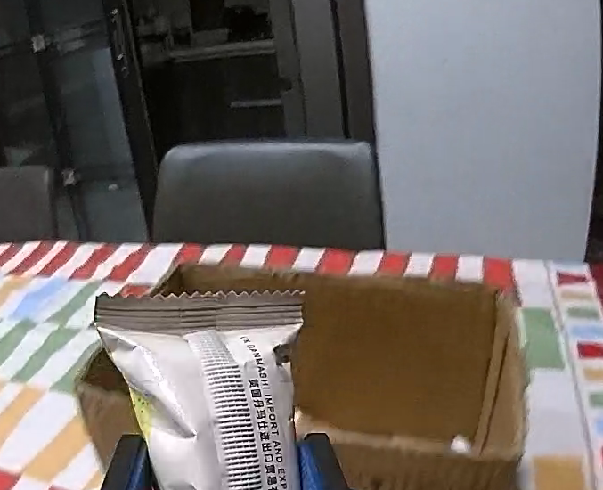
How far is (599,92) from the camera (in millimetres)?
1196

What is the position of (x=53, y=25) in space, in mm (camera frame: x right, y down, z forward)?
(-792, -756, 1596)

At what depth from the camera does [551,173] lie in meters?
1.323

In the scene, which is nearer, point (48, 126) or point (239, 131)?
point (48, 126)

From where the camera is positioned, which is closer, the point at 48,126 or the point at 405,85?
the point at 405,85

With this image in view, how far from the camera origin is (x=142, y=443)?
0.345 ft

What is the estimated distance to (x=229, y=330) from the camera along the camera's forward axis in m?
0.120

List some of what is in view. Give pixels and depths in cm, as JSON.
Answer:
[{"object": "silver snack pouch", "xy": [215, 419], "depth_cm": 10.2}]

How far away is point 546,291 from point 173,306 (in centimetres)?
57.3

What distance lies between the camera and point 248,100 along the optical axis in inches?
136.55

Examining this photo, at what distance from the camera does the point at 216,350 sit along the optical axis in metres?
0.111

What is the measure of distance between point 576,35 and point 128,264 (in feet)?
3.759

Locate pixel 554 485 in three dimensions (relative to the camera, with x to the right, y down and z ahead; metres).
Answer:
(0.195, 0.171, 0.350)

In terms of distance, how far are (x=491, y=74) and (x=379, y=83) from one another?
0.283m

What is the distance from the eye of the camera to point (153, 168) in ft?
5.678

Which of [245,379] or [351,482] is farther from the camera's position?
[351,482]

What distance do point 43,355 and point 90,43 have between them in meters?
1.369

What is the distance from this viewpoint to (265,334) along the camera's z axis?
12.2 cm
